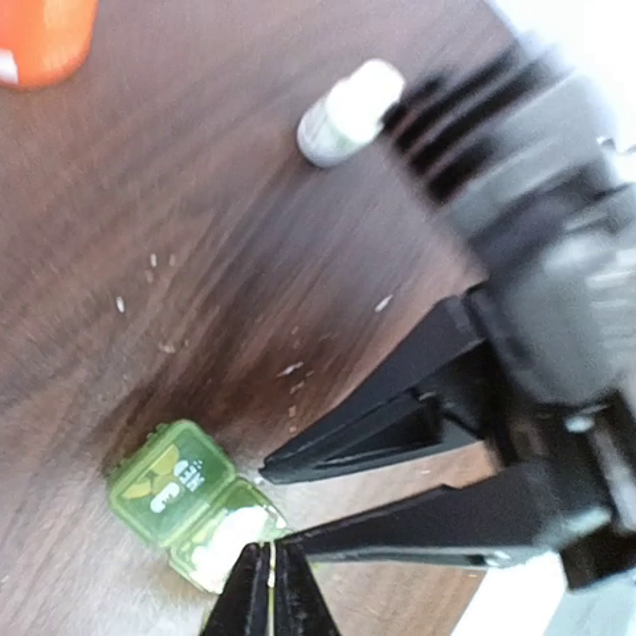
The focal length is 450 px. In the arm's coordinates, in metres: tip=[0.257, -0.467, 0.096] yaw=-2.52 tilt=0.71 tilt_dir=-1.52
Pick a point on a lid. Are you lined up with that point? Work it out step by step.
Lid: at (168, 482)
Where the gripper would land if lowered straight down: (203, 509)
Offset right in the picture ≈ -0.012 m
Offset up in the picture ≈ 0.010 m
Picture right, in the arm's axes = (cos(yaw), sin(yaw)) = (cos(-2.52), sin(-2.52)) = (-0.813, -0.582)
Picture up, in the arm's axes = (-sin(yaw), cos(yaw)) = (0.582, -0.813)
Move = offset right · picture right + offset up · picture up = -0.012 · (-0.813, -0.582) + 0.010 · (0.582, -0.813) = (0.016, -0.001) m
New position = tip + move = (0.257, -0.467) + (0.016, -0.001) = (0.273, -0.468) m
Length of the move = √(0.016² + (-0.001)²) = 0.016 m
Lined up (within 0.02 m)? 0.016 < 0.02, so yes
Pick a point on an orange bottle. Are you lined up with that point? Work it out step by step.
Orange bottle: at (31, 43)
Where the gripper would land if lowered straight down: (203, 509)
Offset right in the picture ≈ -0.078 m
Offset up in the picture ≈ 0.162 m
Picture right, in the arm's axes = (cos(yaw), sin(yaw)) = (cos(-2.52), sin(-2.52)) = (-0.813, -0.582)
Picture up, in the arm's axes = (-sin(yaw), cos(yaw)) = (0.582, -0.813)
Move = offset right · picture right + offset up · picture up = -0.078 · (-0.813, -0.582) + 0.162 · (0.582, -0.813) = (0.158, -0.086) m
New position = tip + move = (0.257, -0.467) + (0.158, -0.086) = (0.415, -0.553) m
Length of the move = √(0.158² + (-0.086)²) = 0.180 m
Lined up (within 0.02 m)? 0.180 ≥ 0.02, so no
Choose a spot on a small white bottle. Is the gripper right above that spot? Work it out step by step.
Small white bottle: at (342, 122)
Where the gripper would land if lowered straight down: (203, 509)
Offset right in the picture ≈ 0.053 m
Offset up in the picture ≈ 0.155 m
Picture right, in the arm's axes = (cos(yaw), sin(yaw)) = (cos(-2.52), sin(-2.52)) = (-0.813, -0.582)
Picture up, in the arm's axes = (-sin(yaw), cos(yaw)) = (0.582, -0.813)
Move = offset right · picture right + offset up · picture up = 0.053 · (-0.813, -0.582) + 0.155 · (0.582, -0.813) = (0.047, -0.157) m
New position = tip + move = (0.257, -0.467) + (0.047, -0.157) = (0.304, -0.624) m
Length of the move = √(0.047² + (-0.157)²) = 0.164 m
Lined up (within 0.02 m)? 0.164 ≥ 0.02, so no
